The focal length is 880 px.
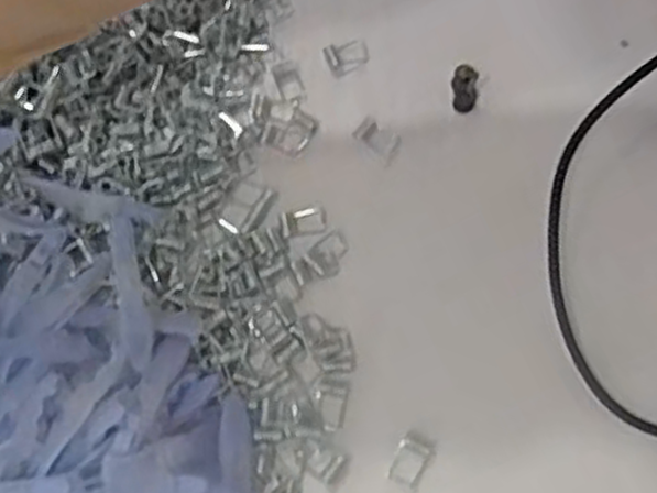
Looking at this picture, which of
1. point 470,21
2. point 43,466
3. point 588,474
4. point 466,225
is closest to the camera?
point 43,466

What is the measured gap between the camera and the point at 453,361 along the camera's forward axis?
0.426 m

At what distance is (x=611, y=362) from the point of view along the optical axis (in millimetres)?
425

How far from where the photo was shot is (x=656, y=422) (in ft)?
1.361

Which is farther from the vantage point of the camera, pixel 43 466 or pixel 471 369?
pixel 471 369

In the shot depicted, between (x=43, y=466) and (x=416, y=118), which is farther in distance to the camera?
(x=416, y=118)

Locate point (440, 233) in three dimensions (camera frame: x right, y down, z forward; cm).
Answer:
(5.6, -0.6, 44.9)

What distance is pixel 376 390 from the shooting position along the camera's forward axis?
420mm

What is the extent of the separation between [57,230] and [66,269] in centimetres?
1.9

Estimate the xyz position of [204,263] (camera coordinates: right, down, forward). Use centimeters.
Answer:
(-6.2, 0.9, 43.8)

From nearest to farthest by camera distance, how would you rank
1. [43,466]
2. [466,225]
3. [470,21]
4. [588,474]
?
[43,466] → [588,474] → [466,225] → [470,21]

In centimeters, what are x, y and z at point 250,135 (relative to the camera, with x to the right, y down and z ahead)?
(-4.2, -5.9, 46.9)

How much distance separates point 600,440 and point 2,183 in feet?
1.035

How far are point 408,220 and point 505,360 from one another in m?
0.084

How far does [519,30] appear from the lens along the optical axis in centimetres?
49.8

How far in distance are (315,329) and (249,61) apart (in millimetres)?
159

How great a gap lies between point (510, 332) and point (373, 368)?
6.8cm

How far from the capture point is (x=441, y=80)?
48.7 cm

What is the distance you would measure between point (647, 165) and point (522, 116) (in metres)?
0.067

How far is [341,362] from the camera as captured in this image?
1.390ft

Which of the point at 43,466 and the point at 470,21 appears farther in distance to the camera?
the point at 470,21

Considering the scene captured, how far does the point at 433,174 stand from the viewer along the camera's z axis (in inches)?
18.23

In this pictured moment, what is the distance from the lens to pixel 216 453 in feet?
1.307
